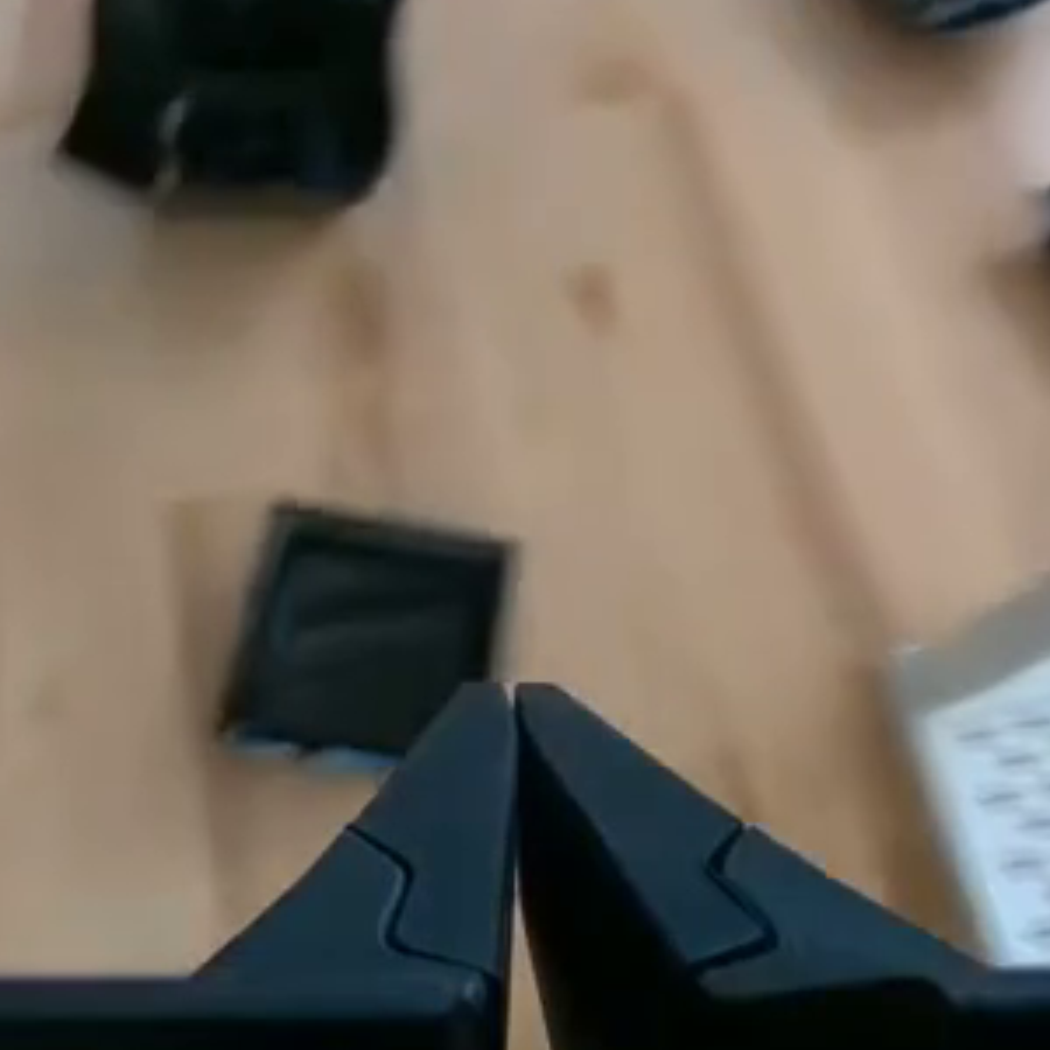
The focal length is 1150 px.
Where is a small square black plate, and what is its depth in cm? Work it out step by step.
Pixel: (376, 596)
Opposite edges: (248, 619), (496, 661)
Size in pixels = √((496 - 248)² + (661 - 619)²) = 252 px
Physical size ≈ 6.0 cm
Depth = focal length · physical size / size in pixels = 1150 · 6.0 / 252 = 27.4 cm
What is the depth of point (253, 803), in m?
0.270
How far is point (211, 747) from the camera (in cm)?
27.4
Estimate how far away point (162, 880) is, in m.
0.262
